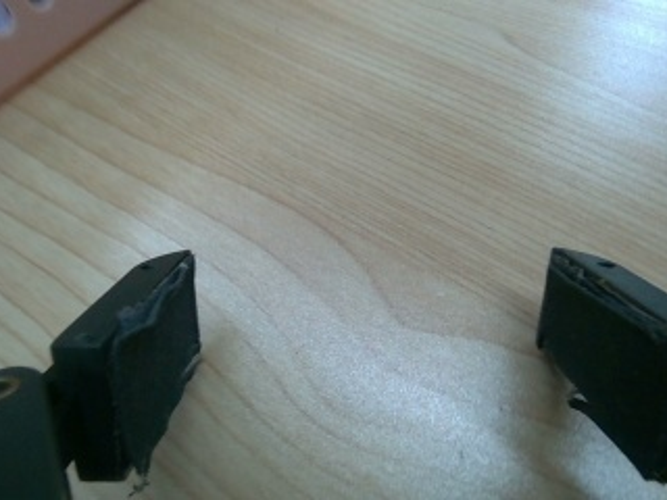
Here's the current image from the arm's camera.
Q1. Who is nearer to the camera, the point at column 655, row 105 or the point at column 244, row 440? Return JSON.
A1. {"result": "point at column 244, row 440"}

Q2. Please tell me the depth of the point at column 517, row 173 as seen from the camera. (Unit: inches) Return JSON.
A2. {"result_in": 5.0}

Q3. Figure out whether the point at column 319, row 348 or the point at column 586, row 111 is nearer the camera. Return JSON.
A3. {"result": "point at column 319, row 348"}

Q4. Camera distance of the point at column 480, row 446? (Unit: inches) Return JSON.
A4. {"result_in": 3.7}

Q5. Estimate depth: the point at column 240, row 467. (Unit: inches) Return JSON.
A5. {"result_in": 3.7}

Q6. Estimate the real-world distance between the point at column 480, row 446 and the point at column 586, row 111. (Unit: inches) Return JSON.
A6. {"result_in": 4.1}

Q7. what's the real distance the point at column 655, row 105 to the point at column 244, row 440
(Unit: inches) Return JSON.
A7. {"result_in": 5.9}

